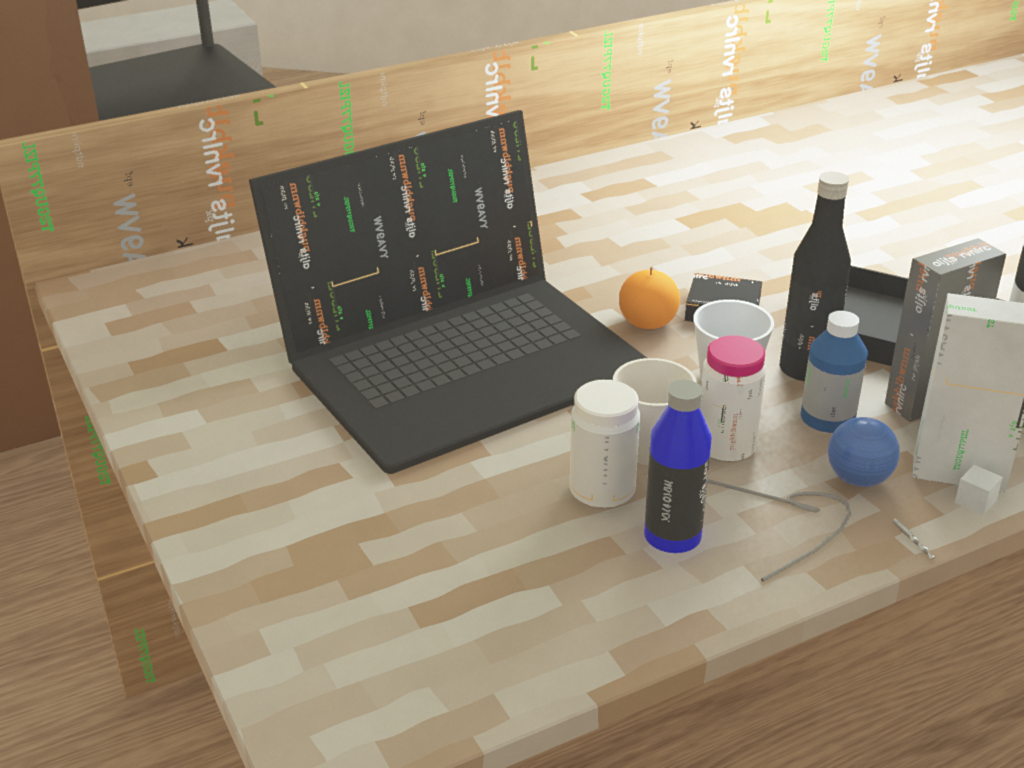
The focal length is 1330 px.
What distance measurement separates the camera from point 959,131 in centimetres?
199.8

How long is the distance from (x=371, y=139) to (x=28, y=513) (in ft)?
3.644

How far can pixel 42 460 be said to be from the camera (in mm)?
2546

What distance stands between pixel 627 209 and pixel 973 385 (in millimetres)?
662

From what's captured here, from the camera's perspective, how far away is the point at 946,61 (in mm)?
2185

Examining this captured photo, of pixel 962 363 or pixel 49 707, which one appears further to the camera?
pixel 49 707

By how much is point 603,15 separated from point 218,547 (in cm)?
298.4

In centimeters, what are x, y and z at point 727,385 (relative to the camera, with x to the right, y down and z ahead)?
(20.8, 0.1, 127.8)

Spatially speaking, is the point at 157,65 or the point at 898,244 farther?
the point at 157,65

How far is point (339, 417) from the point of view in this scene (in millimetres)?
1385

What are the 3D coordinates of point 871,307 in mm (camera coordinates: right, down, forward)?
(427, -91, 1575)

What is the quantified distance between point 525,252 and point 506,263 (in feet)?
0.094

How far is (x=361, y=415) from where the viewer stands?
1384mm

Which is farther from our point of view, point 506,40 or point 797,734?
point 506,40

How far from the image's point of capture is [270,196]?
4.608 ft

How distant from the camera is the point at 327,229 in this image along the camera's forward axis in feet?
4.752

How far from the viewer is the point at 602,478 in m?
1.250
